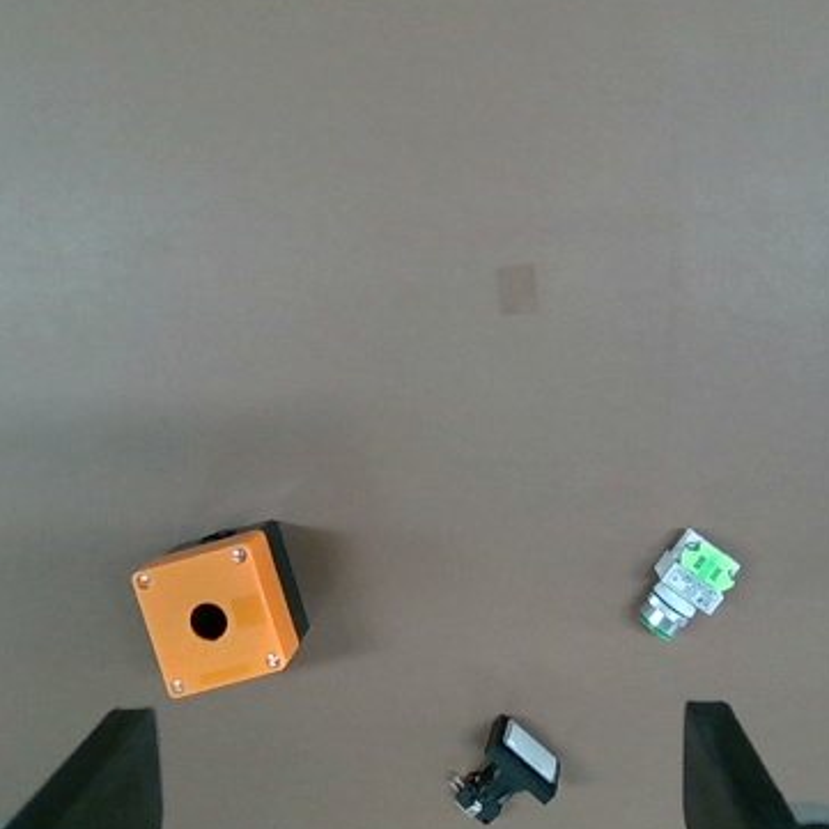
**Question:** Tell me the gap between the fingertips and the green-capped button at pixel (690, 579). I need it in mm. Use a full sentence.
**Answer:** The fingertips are 393 mm from the green-capped button at pixel (690, 579).

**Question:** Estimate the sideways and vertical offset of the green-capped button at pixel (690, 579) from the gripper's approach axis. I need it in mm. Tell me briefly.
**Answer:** You'd move 133 mm right and 84 mm down.

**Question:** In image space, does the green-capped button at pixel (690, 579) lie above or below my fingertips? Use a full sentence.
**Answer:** The green-capped button at pixel (690, 579) appears above the fingertips in the 2D image.

